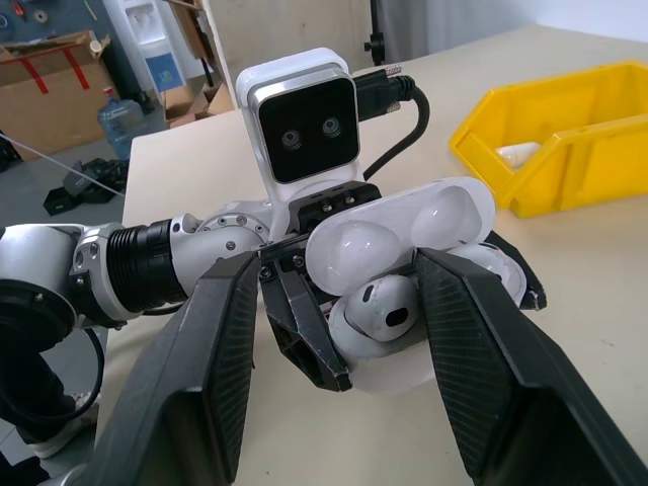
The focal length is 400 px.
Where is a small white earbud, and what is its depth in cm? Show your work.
Pixel: (381, 311)
Endpoints: (360, 332), (411, 281)
Apparent size = sqrt((411 - 360)**2 + (332 - 281)**2) = 72 px
Real size ~ 1.8 cm
Distance from the camera = focal length * real size / apparent size = 400 * 1.8 / 72 = 10.0 cm
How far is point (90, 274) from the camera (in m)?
0.244
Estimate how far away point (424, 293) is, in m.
0.099
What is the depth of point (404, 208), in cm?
10.6
